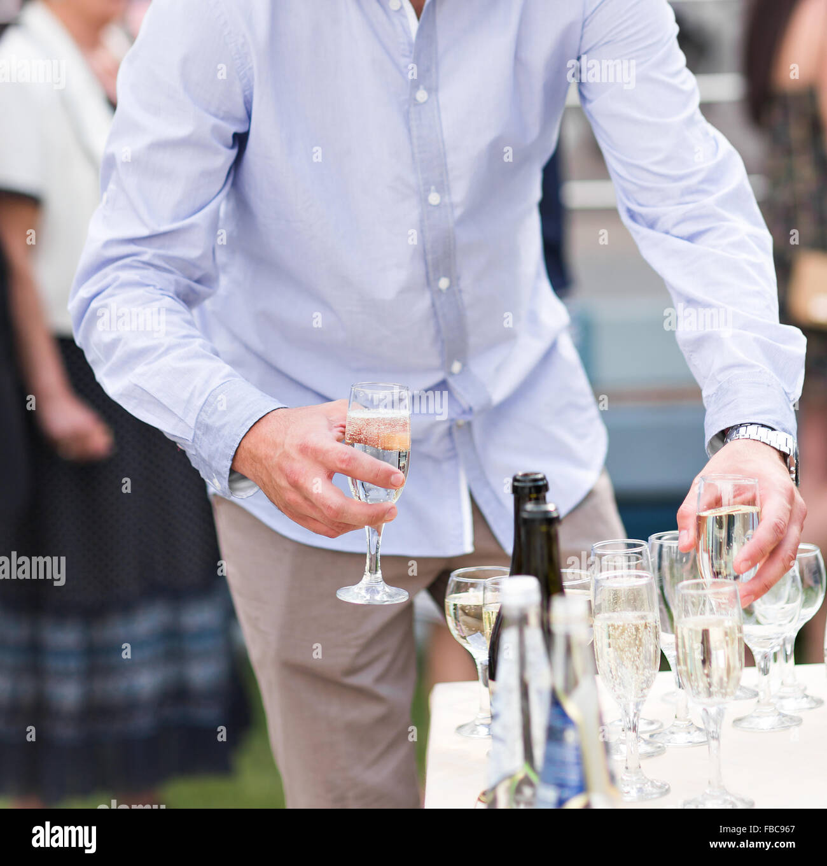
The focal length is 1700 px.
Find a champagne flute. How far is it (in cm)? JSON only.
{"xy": [711, 669], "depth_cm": 120.6}
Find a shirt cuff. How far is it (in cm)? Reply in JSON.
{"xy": [228, 434], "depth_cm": 143.8}
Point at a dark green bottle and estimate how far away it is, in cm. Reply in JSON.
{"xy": [521, 498], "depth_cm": 126.7}
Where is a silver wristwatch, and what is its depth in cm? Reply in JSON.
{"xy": [771, 440], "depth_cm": 143.8}
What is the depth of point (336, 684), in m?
1.724
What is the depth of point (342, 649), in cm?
170.6
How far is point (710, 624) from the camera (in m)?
1.203
